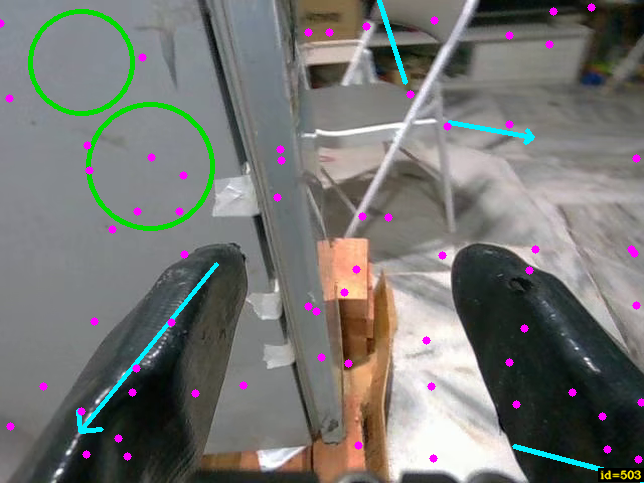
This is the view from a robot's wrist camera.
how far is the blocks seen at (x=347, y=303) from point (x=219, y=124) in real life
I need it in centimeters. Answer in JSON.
{"answer_cm": 62.9}
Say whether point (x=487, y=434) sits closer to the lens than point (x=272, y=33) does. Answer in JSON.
{"answer": false}
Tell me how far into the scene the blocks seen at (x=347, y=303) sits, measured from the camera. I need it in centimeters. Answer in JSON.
{"answer_cm": 85.6}
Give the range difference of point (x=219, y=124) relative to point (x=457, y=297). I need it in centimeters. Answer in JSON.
{"answer_cm": 17.6}
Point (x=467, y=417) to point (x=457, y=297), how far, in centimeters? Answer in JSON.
{"answer_cm": 85.7}
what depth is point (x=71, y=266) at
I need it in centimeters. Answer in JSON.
{"answer_cm": 34.8}
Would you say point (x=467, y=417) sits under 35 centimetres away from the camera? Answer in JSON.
{"answer": false}
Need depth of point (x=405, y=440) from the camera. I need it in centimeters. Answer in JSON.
{"answer_cm": 81.1}
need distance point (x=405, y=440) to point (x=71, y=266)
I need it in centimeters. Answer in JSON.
{"answer_cm": 70.3}
